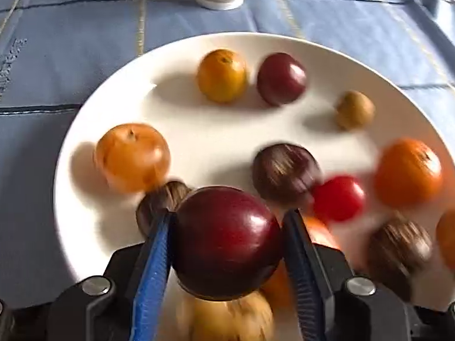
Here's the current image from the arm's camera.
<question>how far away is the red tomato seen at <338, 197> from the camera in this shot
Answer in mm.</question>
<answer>196</answer>
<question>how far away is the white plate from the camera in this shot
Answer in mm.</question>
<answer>247</answer>
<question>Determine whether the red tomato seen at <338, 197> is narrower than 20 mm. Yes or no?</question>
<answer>no</answer>
